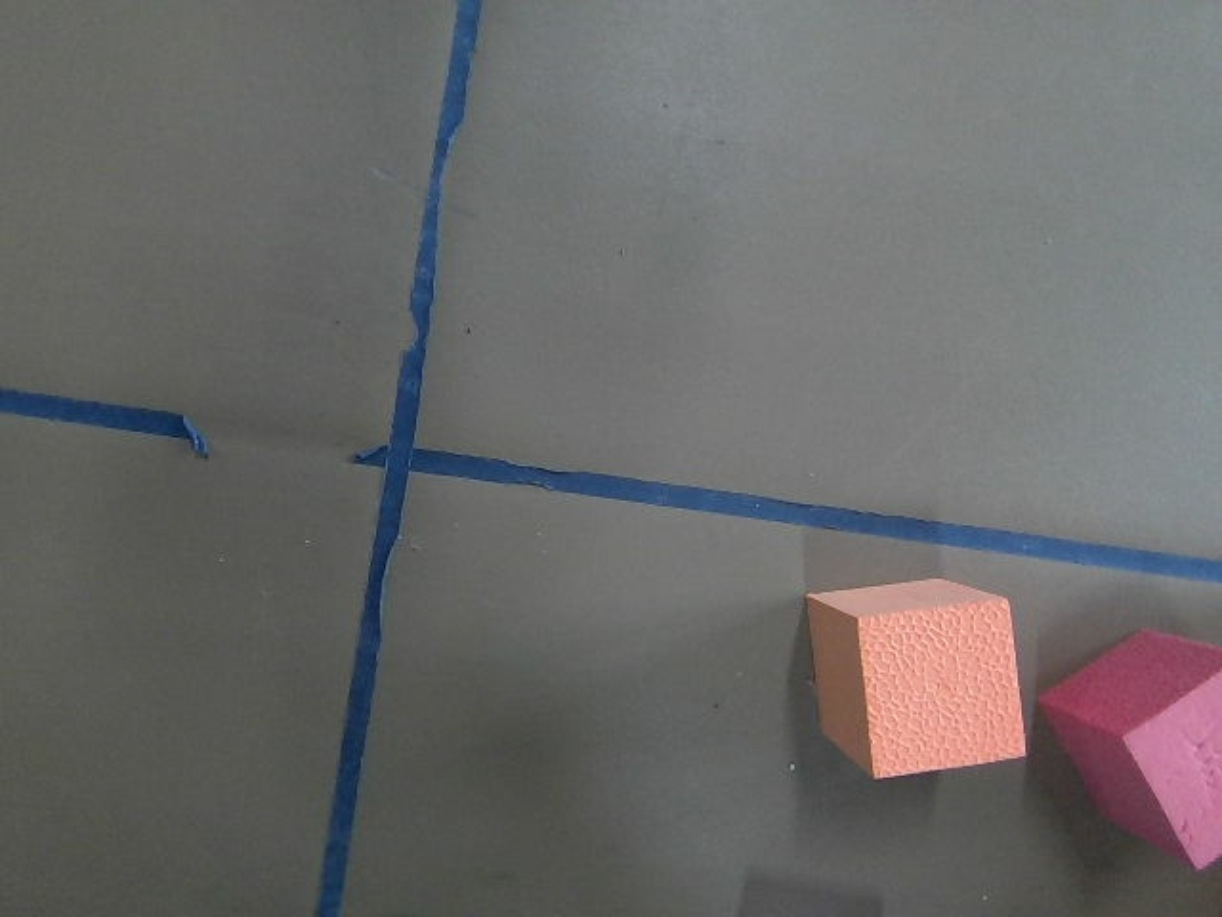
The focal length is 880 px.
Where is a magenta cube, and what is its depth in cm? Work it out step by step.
Pixel: (1135, 717)
Edge pixels: (1130, 637), (1130, 831)
Apparent span = 831 - 637 = 194 px
Actual span ~ 8.1 cm
Depth = focal length * actual span / apparent span = 880 * 8.1 / 194 = 36.7 cm
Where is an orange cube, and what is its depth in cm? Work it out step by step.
Pixel: (913, 658)
Edge pixels: (818, 688), (1015, 665)
Apparent span = sqrt((1015 - 818)**2 + (688 - 665)**2) = 198 px
Actual span ~ 7.8 cm
Depth = focal length * actual span / apparent span = 880 * 7.8 / 198 = 34.7 cm
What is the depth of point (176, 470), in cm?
36.3
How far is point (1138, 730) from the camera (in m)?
0.34
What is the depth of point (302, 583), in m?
0.37
